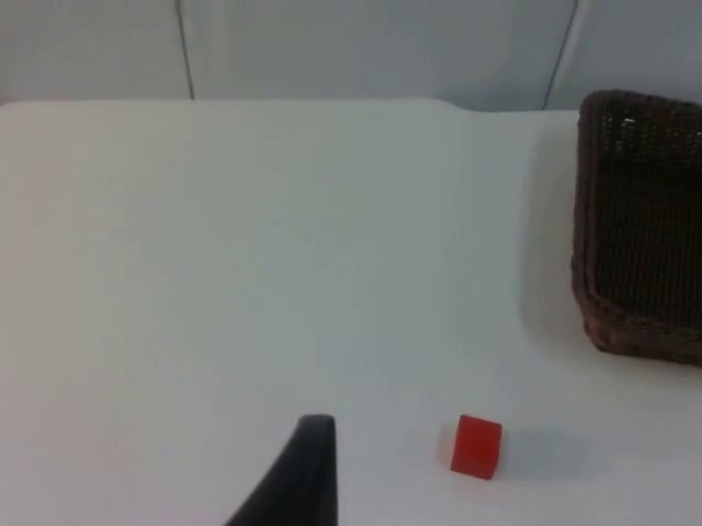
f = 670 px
the red cube at pixel (477, 445) range from camera:
44.8 cm
the spot at (127, 145) distance from lens:
67.5 cm
the spot at (373, 448)–the spot at (516, 310) distance:
17.5 cm
distance from camera to the basket at pixel (642, 225):
61.7 cm
shallower of the spot at (373, 448) and the spot at (516, 310):
The spot at (373, 448)
viewer distance to the spot at (255, 274):
57.2 cm
distance from camera to the spot at (137, 199):
62.5 cm
the spot at (530, 323) distance to camera:
55.2 cm
